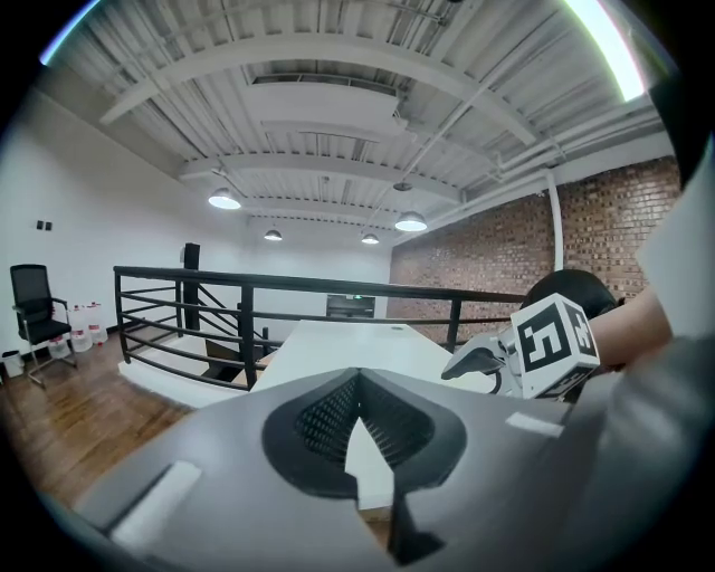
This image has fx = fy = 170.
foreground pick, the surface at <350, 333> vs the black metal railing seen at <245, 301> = the surface at <350, 333>
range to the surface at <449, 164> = 2.2 metres
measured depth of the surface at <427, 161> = 2.2 metres
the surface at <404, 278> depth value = 5.3 metres
